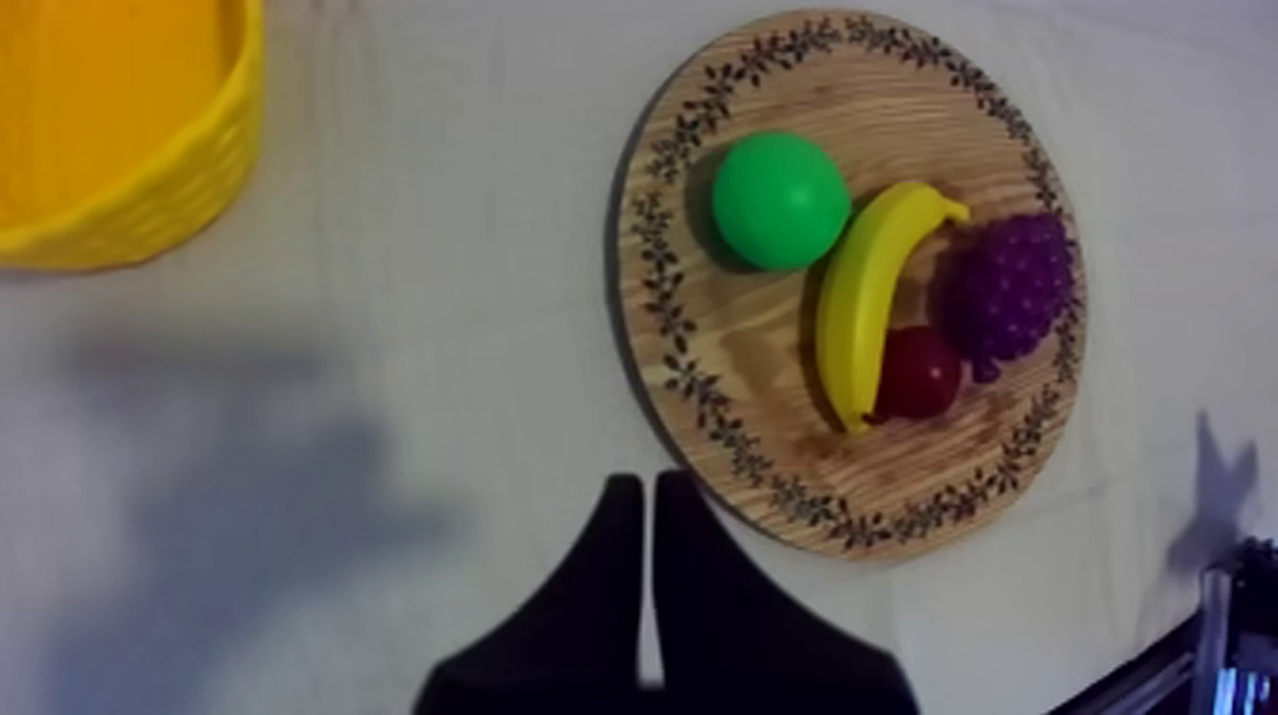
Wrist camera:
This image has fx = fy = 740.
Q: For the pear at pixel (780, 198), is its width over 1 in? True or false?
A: True
